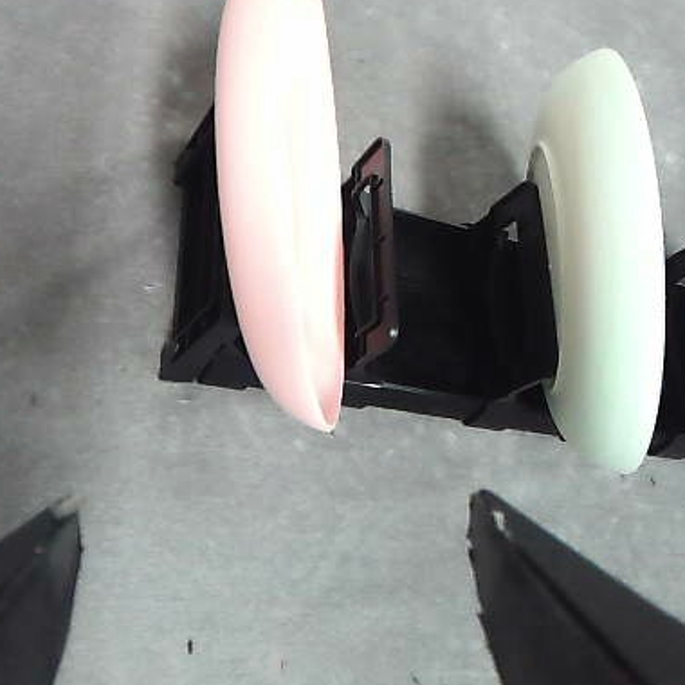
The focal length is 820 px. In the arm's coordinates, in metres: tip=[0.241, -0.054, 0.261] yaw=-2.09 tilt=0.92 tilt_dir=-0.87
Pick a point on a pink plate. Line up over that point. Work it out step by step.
Pink plate: at (276, 146)
Going straight down, the gripper lands at: (31, 667)
Error right in the picture ~ 0.030 m
Error up in the picture ~ 0.137 m
Picture right, in the arm's axes = (cos(yaw), sin(yaw)) = (cos(-2.09), sin(-2.09)) = (-0.496, -0.868)
Picture up, in the arm's axes = (-sin(yaw), cos(yaw)) = (0.868, -0.496)
Move = error right * picture right + error up * picture up = 0.030 * (-0.496, -0.868) + 0.137 * (0.868, -0.496) = (0.104, -0.094) m
New position = tip + move = (0.241, -0.054) + (0.104, -0.094) = (0.345, -0.148) m
Length of the move = sqrt(0.104**2 + (-0.094)**2) = 0.140 m
Lined up to begin with (within 0.02 m)? 0.140 >= 0.02, so no
